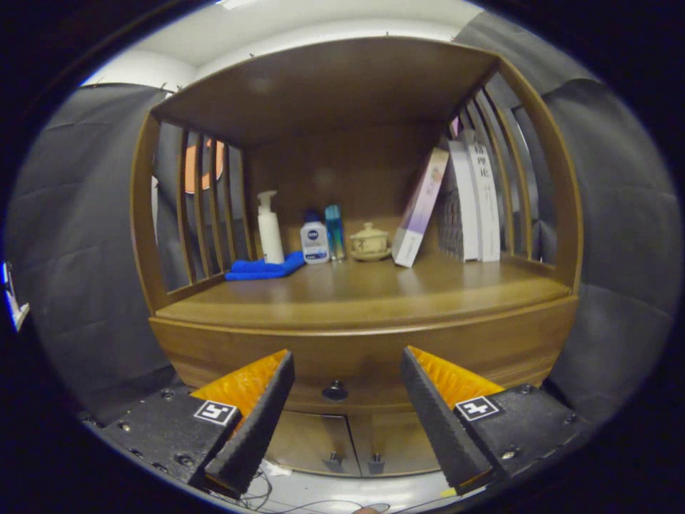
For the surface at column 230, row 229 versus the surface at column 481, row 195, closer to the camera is the surface at column 481, row 195.
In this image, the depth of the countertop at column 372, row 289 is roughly 28.3 cm.
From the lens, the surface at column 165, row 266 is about 92.3 cm away.
